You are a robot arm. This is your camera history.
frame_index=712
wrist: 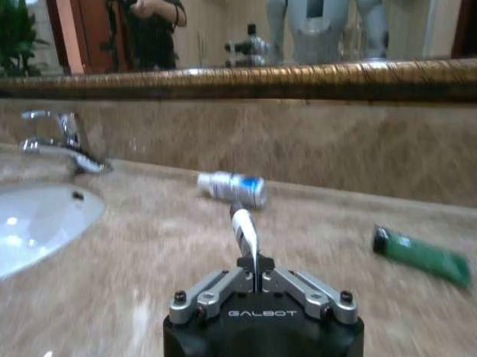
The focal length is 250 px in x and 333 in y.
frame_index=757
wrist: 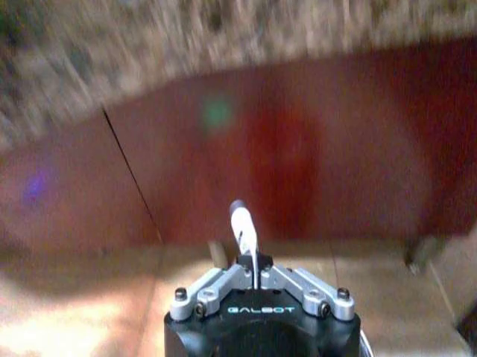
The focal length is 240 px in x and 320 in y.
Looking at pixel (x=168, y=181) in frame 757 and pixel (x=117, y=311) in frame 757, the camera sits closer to pixel (x=168, y=181) in frame 757.
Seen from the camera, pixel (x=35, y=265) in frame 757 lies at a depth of 99.2 cm.
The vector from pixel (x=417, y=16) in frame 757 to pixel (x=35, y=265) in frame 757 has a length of 133.2 cm.
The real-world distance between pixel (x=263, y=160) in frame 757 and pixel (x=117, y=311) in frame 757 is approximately 67.7 cm.
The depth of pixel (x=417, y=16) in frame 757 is 29.4 cm.
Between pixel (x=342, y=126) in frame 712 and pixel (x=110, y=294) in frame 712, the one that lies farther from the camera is pixel (x=342, y=126) in frame 712.
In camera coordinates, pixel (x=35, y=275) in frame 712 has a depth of 32.8 cm.
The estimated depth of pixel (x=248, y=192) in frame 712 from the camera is 43.5 cm.
